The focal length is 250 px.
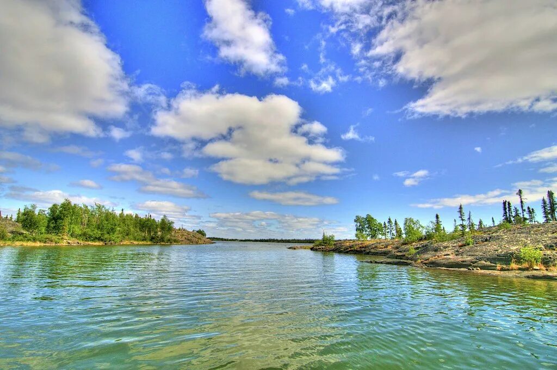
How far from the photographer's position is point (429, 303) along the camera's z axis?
64.6ft

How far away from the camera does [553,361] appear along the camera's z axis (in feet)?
32.0

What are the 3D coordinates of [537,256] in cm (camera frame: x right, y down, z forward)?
(3944, 1083, 3800)

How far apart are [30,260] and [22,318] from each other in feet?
145

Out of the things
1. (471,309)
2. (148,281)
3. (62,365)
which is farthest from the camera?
(148,281)

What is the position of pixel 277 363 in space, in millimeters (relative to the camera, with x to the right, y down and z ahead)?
(-50, 6588, 9188)

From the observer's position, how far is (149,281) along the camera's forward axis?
92.7 feet

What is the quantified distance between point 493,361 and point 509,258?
4311cm

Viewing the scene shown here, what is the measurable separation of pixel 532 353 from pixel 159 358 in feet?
50.2

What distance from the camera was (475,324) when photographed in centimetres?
1445

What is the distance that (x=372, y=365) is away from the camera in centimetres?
927

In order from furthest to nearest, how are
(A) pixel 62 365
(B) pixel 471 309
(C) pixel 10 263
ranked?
(C) pixel 10 263 → (B) pixel 471 309 → (A) pixel 62 365

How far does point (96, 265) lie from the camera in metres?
41.7

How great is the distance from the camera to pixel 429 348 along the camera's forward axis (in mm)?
10930

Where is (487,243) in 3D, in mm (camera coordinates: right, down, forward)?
(43088, 12078, 51469)

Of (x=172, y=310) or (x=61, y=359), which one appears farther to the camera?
(x=172, y=310)

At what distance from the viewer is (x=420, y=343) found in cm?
1152

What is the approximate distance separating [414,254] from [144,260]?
222ft

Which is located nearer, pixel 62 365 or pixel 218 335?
pixel 62 365

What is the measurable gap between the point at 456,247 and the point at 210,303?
195ft

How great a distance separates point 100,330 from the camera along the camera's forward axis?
12.4 m

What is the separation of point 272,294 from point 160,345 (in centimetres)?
1334

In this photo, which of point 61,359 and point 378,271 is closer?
point 61,359
